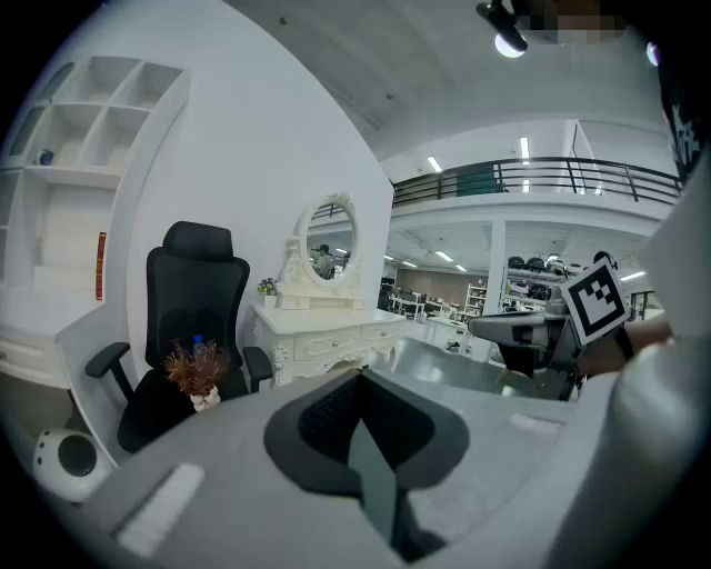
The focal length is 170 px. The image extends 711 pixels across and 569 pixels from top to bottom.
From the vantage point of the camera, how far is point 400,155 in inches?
137.58

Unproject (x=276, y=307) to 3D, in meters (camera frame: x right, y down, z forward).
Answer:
(-0.441, 0.122, 0.862)

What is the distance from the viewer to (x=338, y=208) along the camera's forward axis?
4.050 ft

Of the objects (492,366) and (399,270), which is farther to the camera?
(399,270)

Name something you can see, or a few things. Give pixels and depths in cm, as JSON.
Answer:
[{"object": "table", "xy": [332, 330], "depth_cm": 75.2}]

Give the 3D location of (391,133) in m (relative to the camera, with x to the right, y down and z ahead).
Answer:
(0.844, -3.646, 3.182)

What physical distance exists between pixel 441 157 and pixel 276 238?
409.3 cm

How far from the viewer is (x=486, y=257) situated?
4.47 m

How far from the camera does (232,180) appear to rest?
0.73 m

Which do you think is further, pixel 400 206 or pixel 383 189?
pixel 400 206

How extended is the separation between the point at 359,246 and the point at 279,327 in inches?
37.72

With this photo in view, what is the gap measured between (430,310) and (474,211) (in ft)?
13.79

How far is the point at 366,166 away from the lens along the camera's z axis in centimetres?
138.2

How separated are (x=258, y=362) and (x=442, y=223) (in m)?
3.62

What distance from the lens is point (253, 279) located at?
90.1cm

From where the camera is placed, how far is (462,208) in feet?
8.70

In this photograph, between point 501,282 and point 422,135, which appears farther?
point 422,135

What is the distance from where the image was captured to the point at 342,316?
3.278 ft
